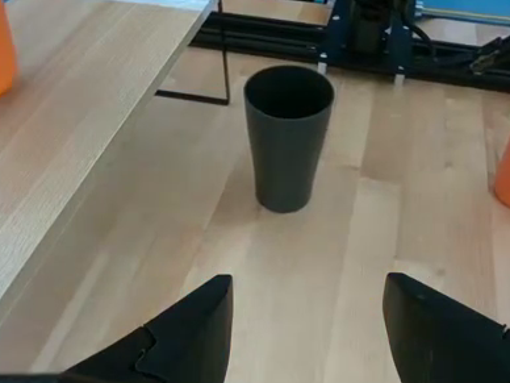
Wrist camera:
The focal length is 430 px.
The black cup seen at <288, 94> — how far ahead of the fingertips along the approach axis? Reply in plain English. Projected onto the approach axis, the distance from the fingertips to the black cup seen at <288, 94> comes to 318 mm.
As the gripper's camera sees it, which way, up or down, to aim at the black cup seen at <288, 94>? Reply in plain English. In the wrist camera image, pointing straight at the black cup seen at <288, 94> requires the gripper to move up.
